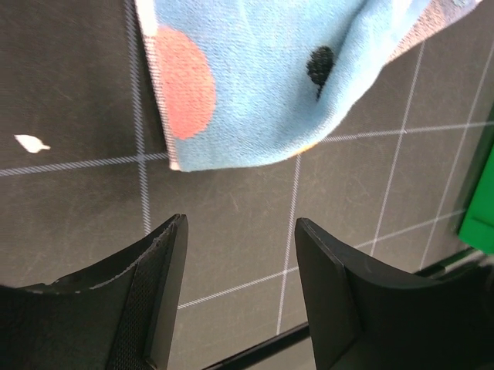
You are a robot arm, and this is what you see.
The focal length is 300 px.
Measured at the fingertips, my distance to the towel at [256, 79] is 7.9cm.
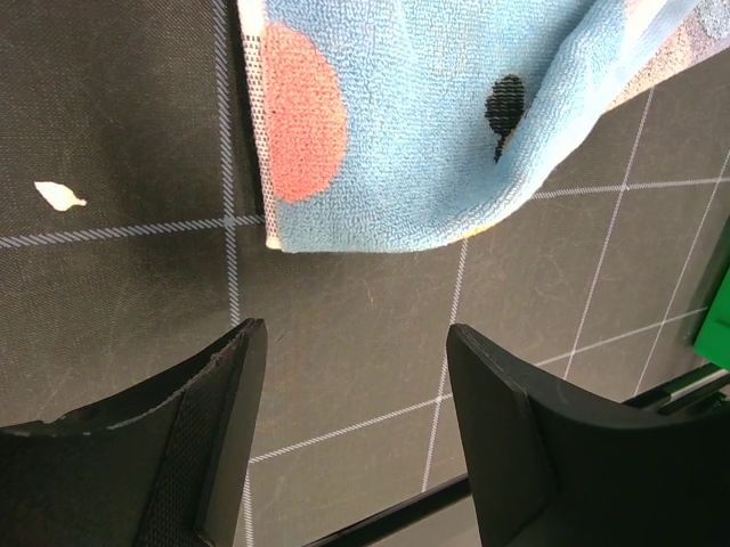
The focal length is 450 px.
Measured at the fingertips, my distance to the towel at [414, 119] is 7.7cm.
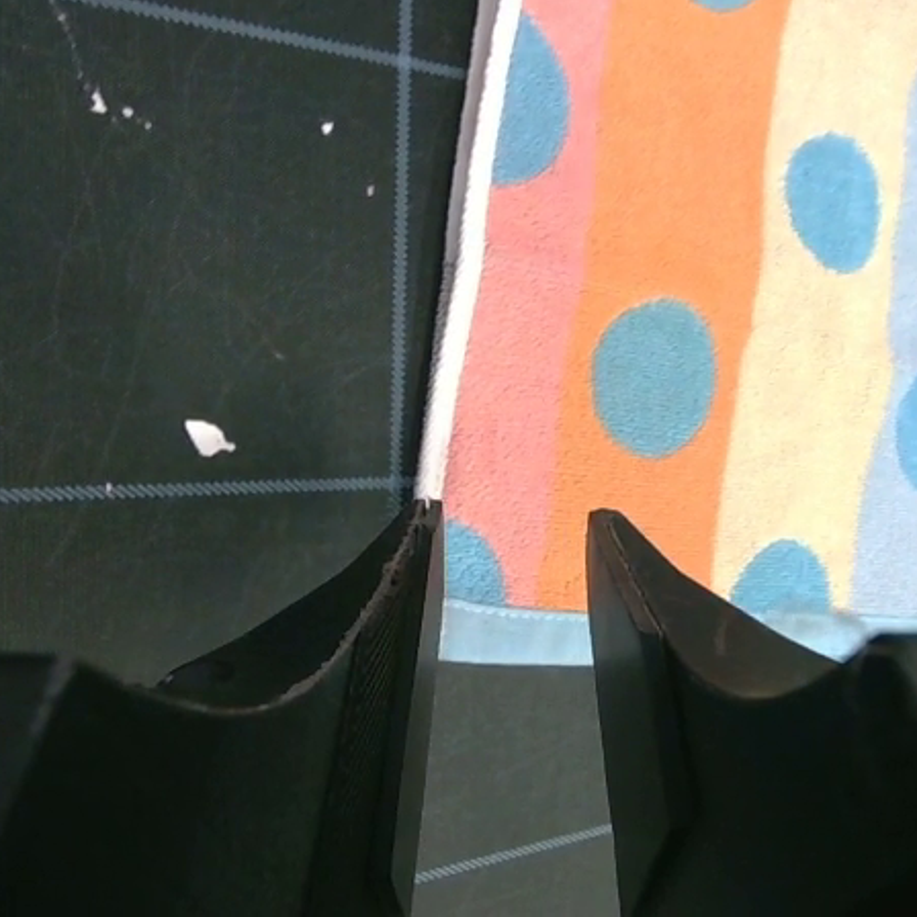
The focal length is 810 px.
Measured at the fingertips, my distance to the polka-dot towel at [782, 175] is 17.0cm.
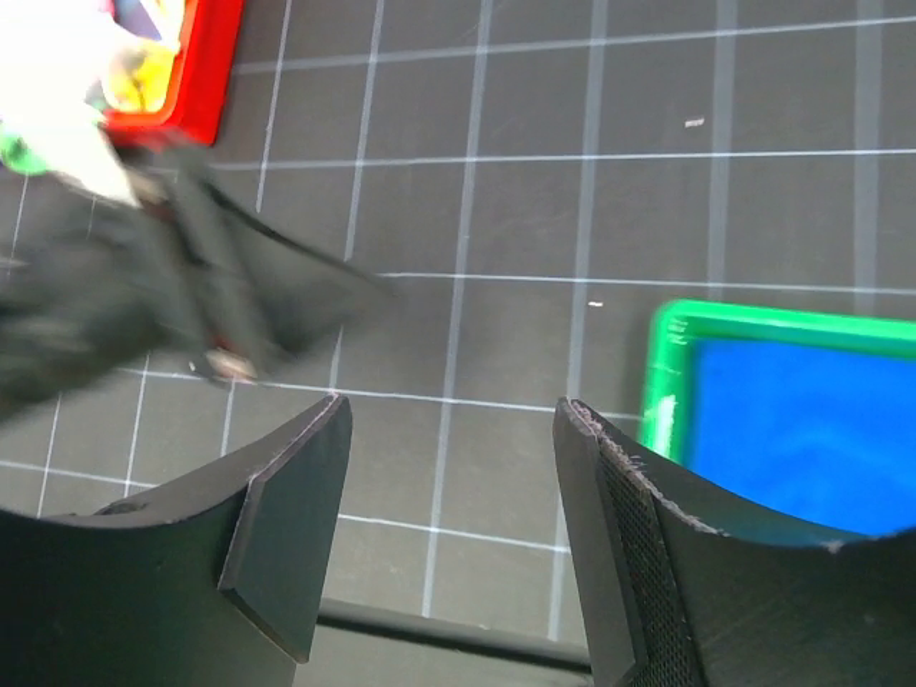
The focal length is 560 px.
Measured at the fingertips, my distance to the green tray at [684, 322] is 29.7cm.
